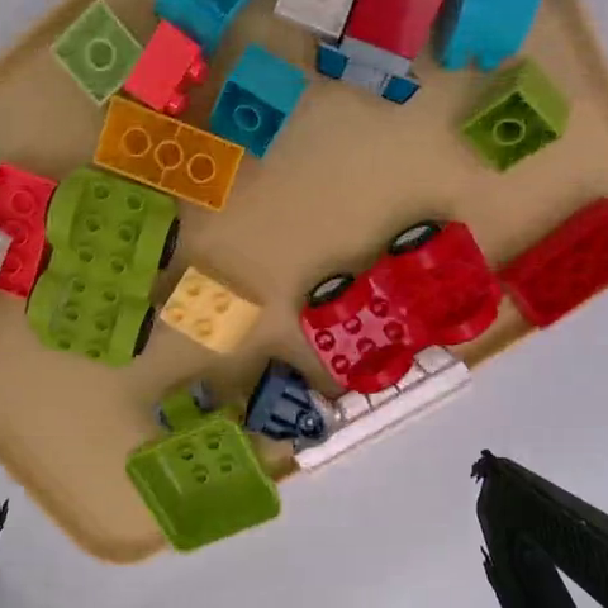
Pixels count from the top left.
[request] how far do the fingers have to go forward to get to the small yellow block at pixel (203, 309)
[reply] 6 inches forward.
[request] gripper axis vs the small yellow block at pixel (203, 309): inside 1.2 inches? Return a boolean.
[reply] false
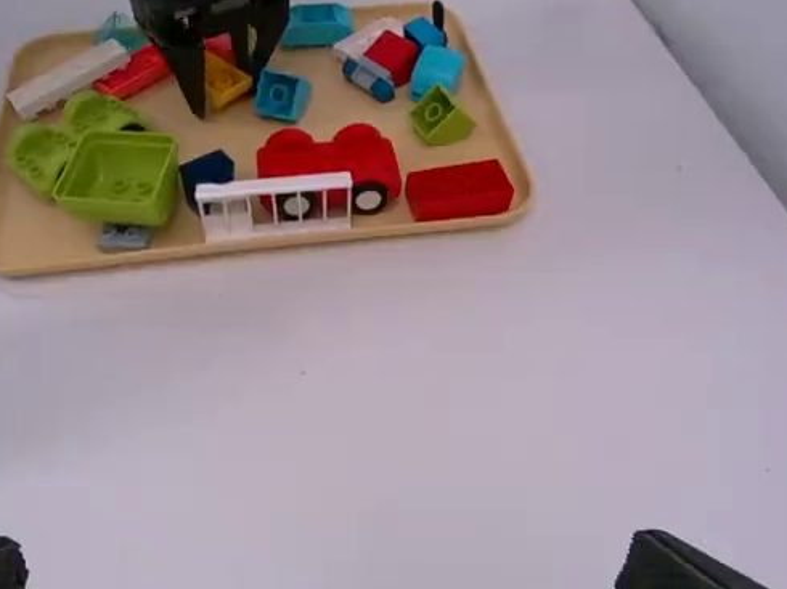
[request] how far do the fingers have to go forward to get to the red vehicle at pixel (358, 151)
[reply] 14 inches forward.
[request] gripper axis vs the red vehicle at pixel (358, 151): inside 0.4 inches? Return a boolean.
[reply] false
